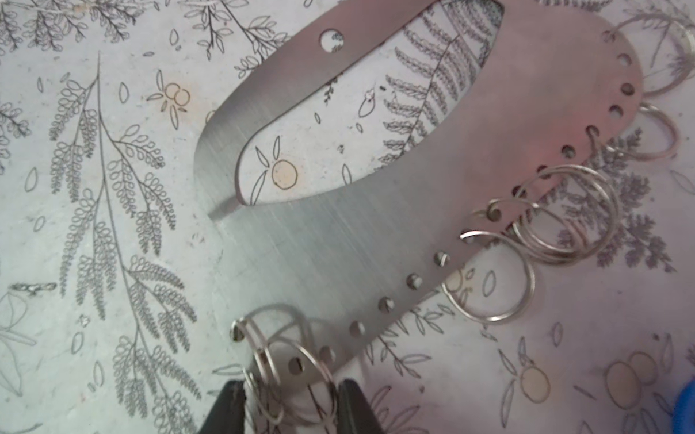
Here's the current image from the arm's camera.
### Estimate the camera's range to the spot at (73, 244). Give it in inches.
About 4.1 in from the camera.

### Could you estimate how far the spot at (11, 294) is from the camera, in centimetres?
I'd estimate 10.0 cm.

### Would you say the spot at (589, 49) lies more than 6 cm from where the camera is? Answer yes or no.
yes

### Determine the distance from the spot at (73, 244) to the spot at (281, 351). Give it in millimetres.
Approximately 67 mm.

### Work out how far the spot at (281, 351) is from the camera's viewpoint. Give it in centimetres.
Roughly 10.9 cm.

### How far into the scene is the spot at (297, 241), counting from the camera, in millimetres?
Looks like 114 mm.

